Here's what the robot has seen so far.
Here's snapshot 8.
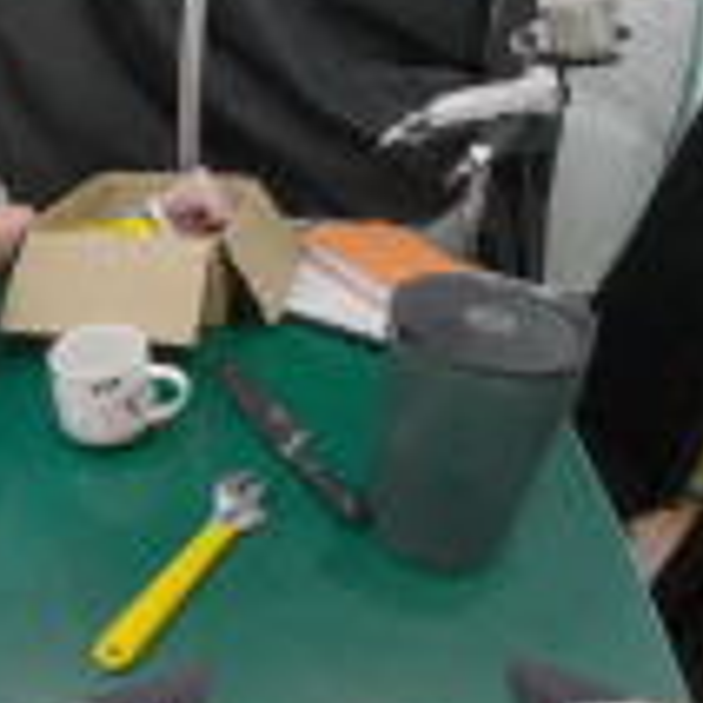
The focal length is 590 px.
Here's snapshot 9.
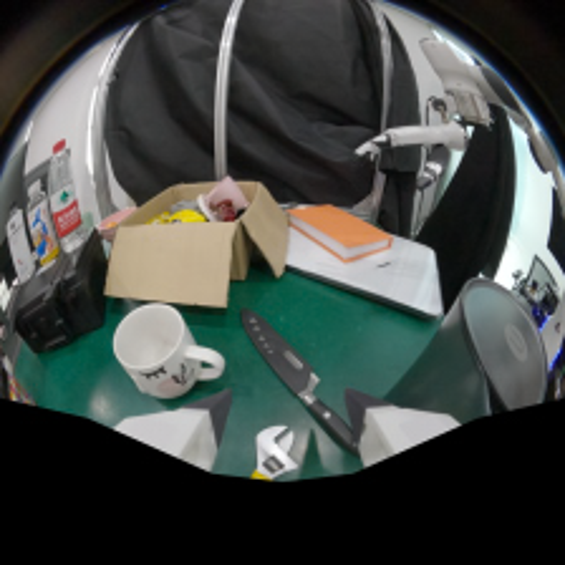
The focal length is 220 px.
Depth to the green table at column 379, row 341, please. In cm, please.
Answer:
30cm, roughly.
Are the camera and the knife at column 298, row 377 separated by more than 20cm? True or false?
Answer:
True.
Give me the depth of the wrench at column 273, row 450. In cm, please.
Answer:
It's roughly 17cm from the lens.
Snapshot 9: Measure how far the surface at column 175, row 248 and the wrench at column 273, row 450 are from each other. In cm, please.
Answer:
Roughly 30cm in a straight line.
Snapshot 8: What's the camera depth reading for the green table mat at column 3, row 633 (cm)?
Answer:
About 31cm from the camera.
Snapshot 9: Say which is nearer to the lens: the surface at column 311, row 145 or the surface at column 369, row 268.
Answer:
The surface at column 369, row 268 is nearer the lens.
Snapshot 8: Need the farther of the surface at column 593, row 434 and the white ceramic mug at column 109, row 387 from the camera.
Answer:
I think the surface at column 593, row 434.
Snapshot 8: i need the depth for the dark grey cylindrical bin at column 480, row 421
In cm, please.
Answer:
Approximately 33cm.
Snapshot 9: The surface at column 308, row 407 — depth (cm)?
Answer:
22cm, roughly.
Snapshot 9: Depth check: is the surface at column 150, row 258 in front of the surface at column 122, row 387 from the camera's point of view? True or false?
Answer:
False.
